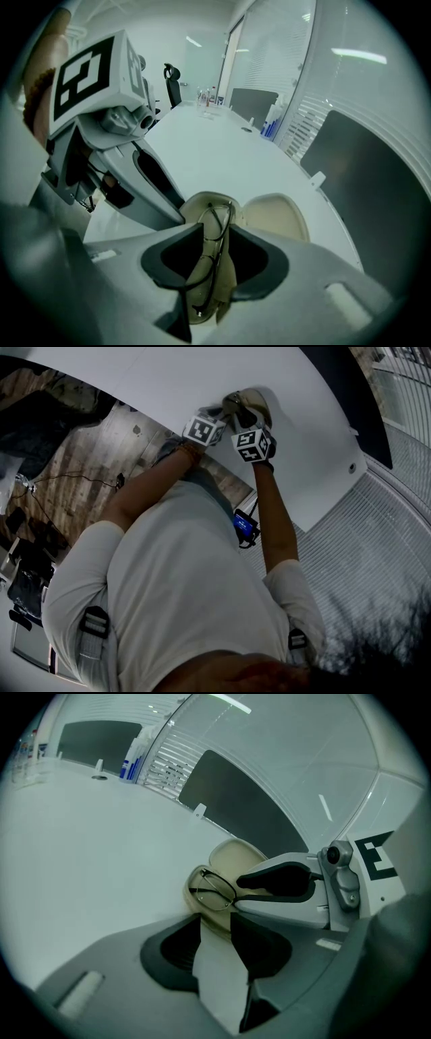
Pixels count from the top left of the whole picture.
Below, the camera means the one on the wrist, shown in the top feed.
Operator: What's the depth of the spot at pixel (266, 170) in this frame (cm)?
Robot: That's 29.2 cm.
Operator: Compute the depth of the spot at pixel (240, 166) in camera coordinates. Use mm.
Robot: 277 mm or so.
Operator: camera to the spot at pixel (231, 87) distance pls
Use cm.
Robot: About 110.4 cm.
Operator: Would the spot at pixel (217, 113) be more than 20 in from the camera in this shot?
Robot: Yes.
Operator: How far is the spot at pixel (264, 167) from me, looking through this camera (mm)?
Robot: 301 mm or so.
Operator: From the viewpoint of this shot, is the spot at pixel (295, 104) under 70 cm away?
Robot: Yes.
